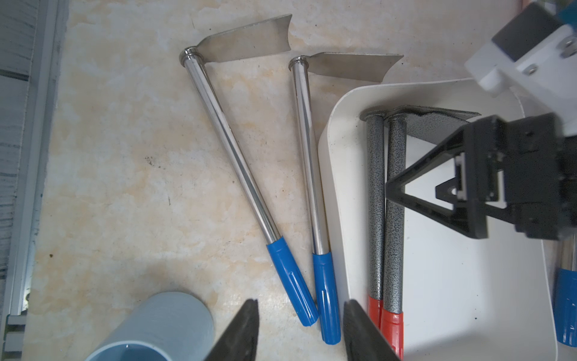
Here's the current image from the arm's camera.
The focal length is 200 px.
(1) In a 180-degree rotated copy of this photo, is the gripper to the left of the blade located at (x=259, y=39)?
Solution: yes
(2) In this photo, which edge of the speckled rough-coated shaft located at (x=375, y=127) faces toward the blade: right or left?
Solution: left
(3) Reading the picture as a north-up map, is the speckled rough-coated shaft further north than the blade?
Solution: no
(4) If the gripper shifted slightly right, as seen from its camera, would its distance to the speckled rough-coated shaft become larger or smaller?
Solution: smaller
